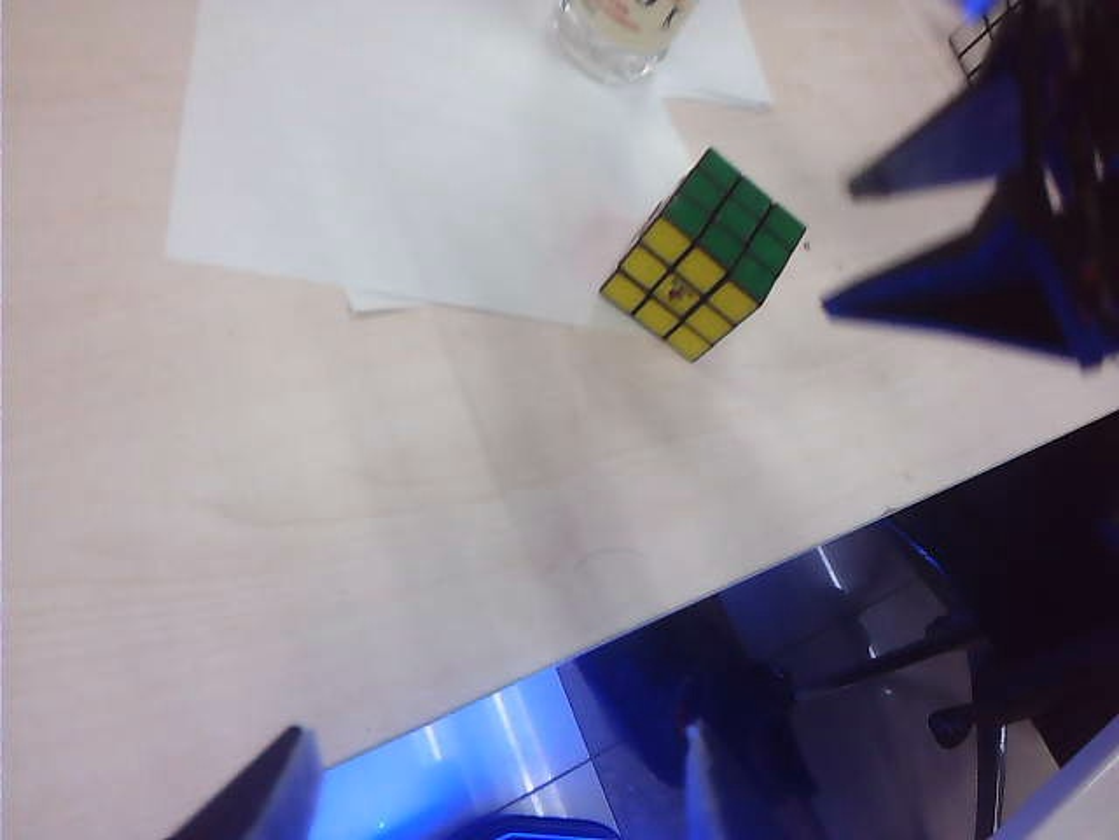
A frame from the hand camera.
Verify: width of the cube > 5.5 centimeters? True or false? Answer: True.
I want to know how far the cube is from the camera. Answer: The cube sits about 32.9 centimeters away.
